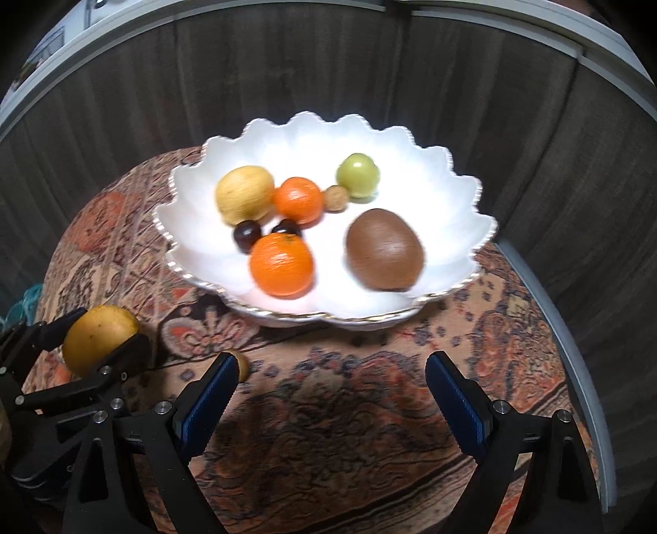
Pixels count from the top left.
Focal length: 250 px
Tell me the distance from the camera to the surface at <340, 212>. No need to be exact.
Answer: 25 centimeters.
Estimate the distance between the camera and the surface at <154, 371>. No need to be exact.
Answer: 15 centimeters.
Let me know whether the surface at <219, 125> is farther from the camera than 70 centimeters. True or false?
Answer: False.
How far does the camera sit from the surface at <271, 138>? No need to be exact.
Answer: 26 centimeters.
What's the depth of the surface at <520, 159> in this frame? No need to be exact.
Answer: 25 centimeters.
Report the depth value at the surface at <218, 405>. No need to be exact.
Answer: 8 centimeters.
Find the real distance, not the image one, between the surface at <340, 212> and the surface at <154, 371>. No need to be exact.
Answer: 22 centimeters.
Distance of the surface at <328, 130> from the lens? No need to be exact.
Answer: 28 centimeters.
